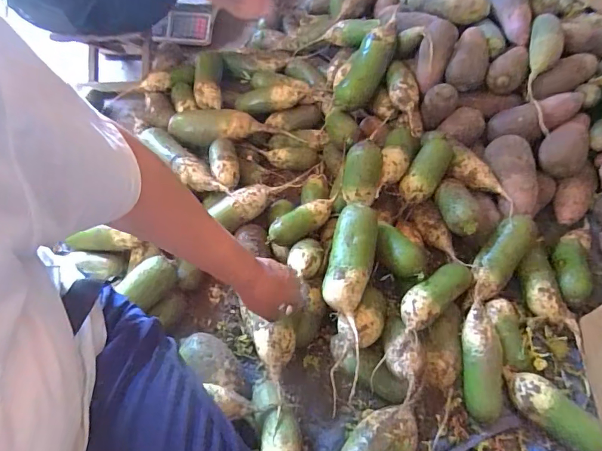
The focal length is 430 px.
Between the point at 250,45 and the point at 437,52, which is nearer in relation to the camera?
the point at 437,52

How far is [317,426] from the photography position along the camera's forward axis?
665 mm

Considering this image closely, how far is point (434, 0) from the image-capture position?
0.956 metres

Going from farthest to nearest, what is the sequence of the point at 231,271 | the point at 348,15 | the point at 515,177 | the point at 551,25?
the point at 348,15 > the point at 551,25 > the point at 515,177 > the point at 231,271

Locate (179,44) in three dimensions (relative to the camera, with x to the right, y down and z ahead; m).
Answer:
(-0.348, -0.520, 1.217)

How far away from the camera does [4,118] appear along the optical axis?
6.68 inches

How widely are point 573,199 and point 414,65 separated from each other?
43.8cm

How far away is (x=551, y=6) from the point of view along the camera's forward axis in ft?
3.020

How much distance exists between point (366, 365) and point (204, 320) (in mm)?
291

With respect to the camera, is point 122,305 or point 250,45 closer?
point 122,305

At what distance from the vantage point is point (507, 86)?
84.9 cm

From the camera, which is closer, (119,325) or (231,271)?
(119,325)

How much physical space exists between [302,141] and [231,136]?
16.3cm

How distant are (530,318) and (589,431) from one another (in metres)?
0.173

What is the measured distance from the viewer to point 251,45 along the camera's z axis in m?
1.160

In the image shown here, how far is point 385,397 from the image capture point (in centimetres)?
65.1

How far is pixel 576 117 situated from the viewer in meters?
0.846

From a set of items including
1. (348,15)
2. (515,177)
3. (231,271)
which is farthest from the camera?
(348,15)

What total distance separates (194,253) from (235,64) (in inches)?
32.40

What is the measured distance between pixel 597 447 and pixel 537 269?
0.263 meters

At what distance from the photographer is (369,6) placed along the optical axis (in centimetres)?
108.6

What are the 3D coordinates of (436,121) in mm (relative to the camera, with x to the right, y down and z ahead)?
(289, -221, 909)

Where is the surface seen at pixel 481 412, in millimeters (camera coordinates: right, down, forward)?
(263, 272, 625)
